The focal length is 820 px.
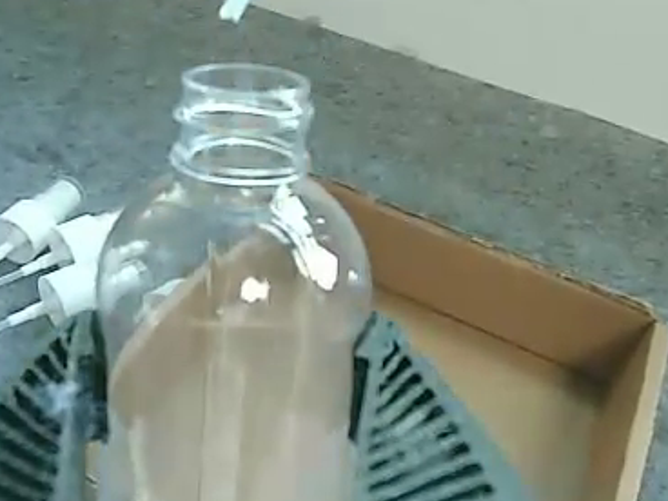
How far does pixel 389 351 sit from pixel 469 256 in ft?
0.693

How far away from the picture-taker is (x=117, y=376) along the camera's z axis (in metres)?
0.114

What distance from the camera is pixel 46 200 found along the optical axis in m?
0.338

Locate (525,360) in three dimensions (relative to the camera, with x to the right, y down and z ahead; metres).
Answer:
(0.074, 0.042, 0.331)

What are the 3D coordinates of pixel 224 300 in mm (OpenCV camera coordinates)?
(-14, 7, 108)

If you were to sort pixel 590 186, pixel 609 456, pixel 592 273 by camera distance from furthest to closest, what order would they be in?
pixel 590 186 → pixel 592 273 → pixel 609 456

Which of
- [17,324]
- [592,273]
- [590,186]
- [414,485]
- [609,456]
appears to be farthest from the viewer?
[590,186]

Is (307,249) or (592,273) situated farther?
(592,273)

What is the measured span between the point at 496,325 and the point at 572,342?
0.029 m

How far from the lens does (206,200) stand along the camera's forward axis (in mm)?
108

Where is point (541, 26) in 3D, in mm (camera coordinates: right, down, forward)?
(114, -124, 455)

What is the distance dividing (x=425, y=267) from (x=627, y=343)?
3.02 inches

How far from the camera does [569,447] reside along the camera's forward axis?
30.5cm

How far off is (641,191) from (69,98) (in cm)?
30.0

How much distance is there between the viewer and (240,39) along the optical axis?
492mm

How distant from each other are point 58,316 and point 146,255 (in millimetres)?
210

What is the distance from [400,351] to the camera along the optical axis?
115mm

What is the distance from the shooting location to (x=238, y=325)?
10.9cm

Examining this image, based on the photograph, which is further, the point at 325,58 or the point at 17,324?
the point at 325,58

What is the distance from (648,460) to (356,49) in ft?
0.951

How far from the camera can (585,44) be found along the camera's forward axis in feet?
1.478

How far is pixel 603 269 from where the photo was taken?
14.94 inches

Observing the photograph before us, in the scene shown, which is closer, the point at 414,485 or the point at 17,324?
the point at 414,485
